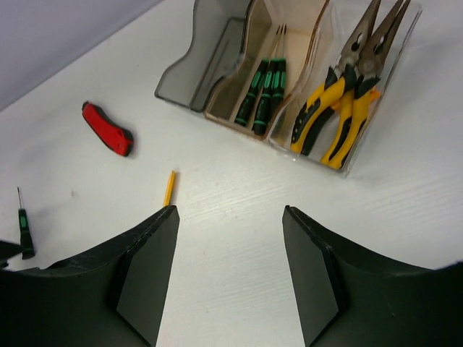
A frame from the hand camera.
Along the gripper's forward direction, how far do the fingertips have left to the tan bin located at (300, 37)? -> approximately 10.8in
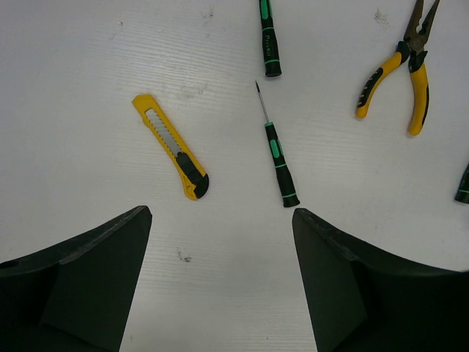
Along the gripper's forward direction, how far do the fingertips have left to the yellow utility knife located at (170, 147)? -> approximately 5.7in
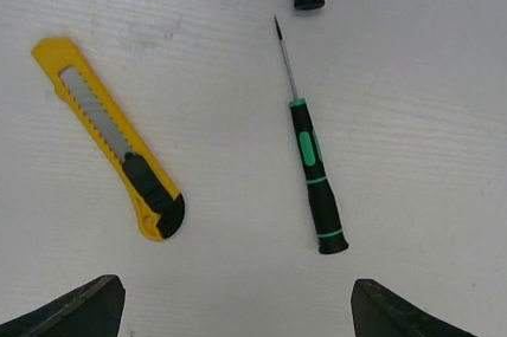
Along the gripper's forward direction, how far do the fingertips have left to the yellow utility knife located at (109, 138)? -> approximately 5.1in
